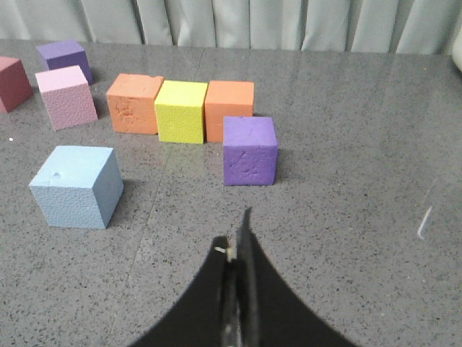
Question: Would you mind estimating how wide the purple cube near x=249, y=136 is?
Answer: roughly 0.057 metres

